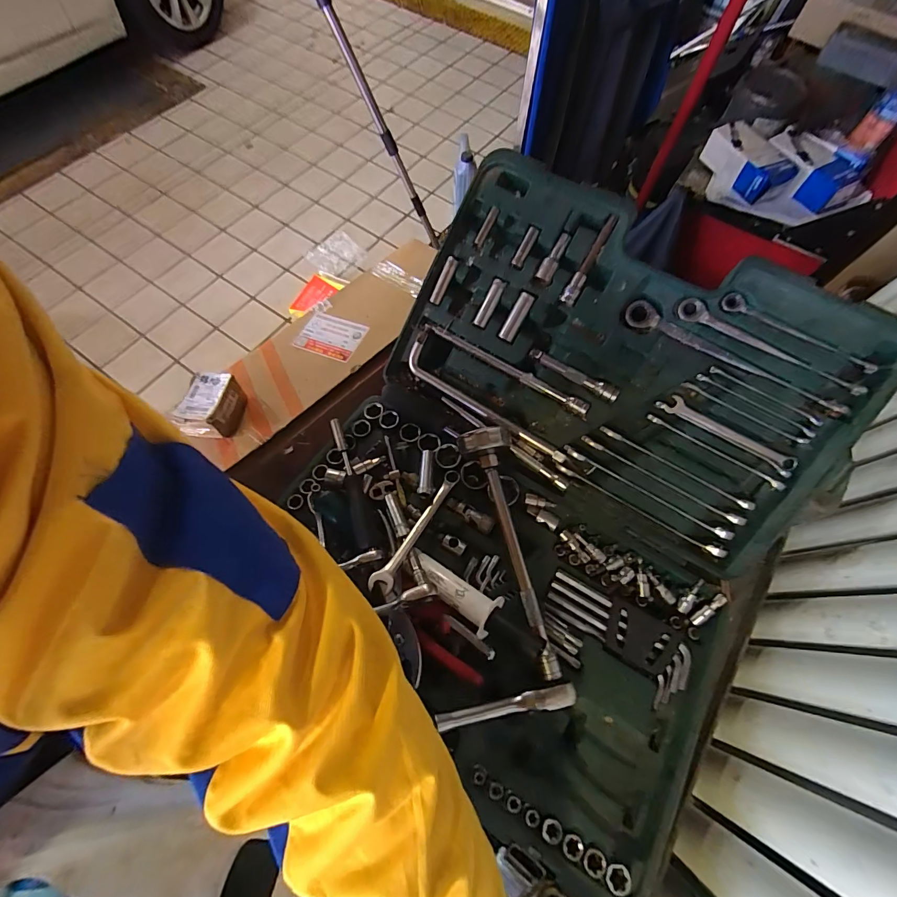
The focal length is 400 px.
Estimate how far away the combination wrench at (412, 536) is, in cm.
47.7
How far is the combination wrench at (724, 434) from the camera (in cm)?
48.4
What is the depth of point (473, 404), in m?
0.543
